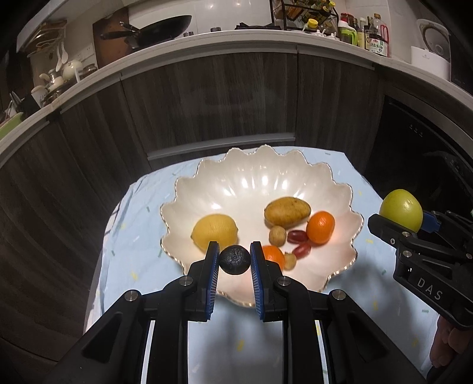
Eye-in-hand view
Moving straight at a fixed speed, which of the small dark round fruit at [233, 259] or the lemon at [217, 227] would take the camera more seconds to touch?
=> The lemon.
In a camera coordinate system whose z axis points into the scene, would the lemon sit at a higher z than the small dark round fruit at [233, 259]?
=> Yes.
